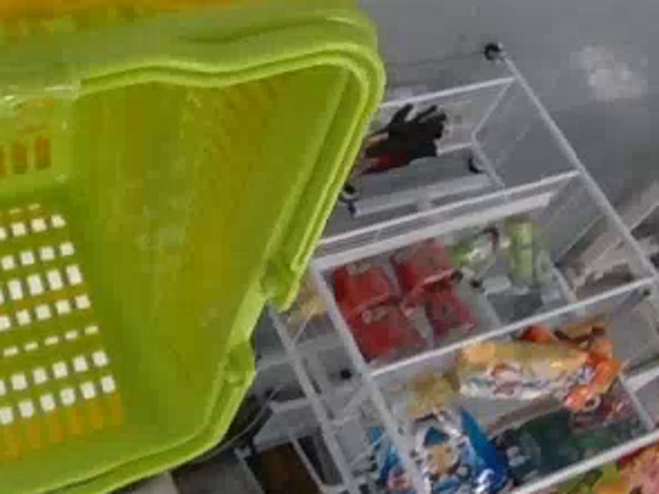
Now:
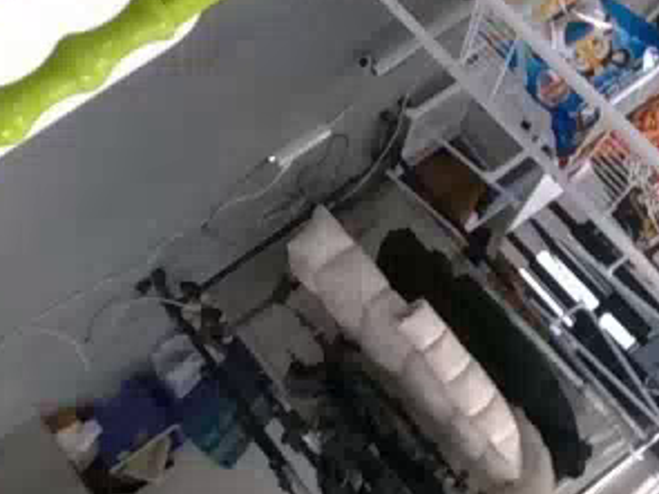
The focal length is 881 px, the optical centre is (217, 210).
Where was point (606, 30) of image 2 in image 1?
[459, 443]
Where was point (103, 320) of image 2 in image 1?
out of view
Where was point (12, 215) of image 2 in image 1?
out of view
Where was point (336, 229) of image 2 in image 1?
out of view
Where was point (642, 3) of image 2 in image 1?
[495, 420]
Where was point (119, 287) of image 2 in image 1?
out of view
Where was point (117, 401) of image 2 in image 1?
out of view
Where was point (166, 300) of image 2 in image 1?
out of view
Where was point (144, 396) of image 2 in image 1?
out of view
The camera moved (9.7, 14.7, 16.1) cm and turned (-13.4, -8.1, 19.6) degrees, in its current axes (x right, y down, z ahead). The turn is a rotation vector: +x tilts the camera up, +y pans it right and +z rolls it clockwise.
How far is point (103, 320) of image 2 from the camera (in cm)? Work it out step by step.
Match in image 1: out of view, so can't triangulate
Depth by eye ~ 340.3 cm
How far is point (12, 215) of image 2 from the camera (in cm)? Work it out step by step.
Match in image 1: out of view, so can't triangulate
Depth by eye ~ 243.4 cm
